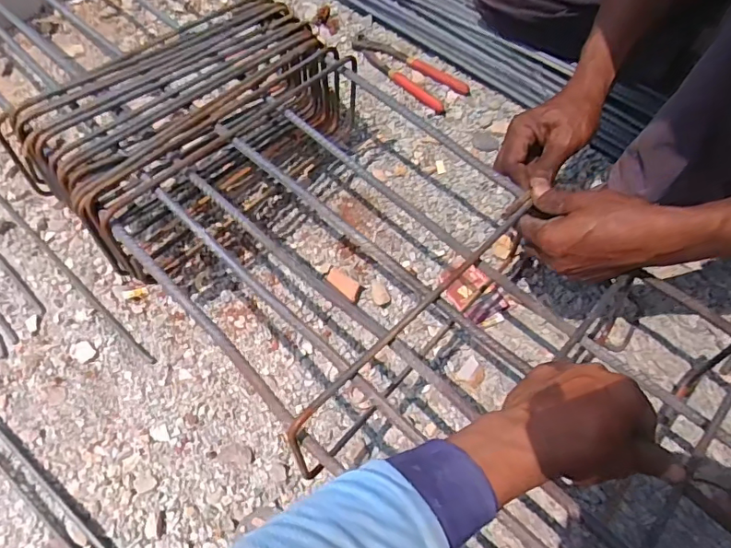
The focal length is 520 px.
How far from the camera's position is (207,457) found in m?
0.580

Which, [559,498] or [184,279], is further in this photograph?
[184,279]

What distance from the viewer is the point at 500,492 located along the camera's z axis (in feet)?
1.010

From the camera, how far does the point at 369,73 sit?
0.865m

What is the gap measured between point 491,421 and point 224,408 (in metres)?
0.371

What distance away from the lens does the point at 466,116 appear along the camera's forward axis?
31.48 inches

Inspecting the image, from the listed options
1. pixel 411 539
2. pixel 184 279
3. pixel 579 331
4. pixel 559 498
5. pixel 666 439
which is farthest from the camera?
pixel 184 279

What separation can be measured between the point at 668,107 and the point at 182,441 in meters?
0.616

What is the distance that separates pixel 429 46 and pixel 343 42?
0.145m

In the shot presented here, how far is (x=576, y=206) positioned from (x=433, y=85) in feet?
1.444

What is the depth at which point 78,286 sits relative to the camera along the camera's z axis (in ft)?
2.230

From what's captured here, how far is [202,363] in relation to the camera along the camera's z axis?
0.631m

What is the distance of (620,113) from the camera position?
0.756m

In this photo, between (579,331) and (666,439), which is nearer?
(579,331)

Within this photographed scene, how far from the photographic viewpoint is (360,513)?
278 mm

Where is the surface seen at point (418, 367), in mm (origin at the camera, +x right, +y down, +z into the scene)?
(42, 76, 421)

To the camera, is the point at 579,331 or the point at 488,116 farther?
the point at 488,116

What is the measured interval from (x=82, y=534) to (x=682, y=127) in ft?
2.390

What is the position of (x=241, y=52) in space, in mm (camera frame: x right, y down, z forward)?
(-148, -261, 613)

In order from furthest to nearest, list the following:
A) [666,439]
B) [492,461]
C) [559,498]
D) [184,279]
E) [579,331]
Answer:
[184,279], [666,439], [579,331], [559,498], [492,461]

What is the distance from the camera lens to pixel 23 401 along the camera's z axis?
1.999 ft

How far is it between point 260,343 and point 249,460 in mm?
141

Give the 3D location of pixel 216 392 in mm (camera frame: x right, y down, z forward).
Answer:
(-180, 143, 615)
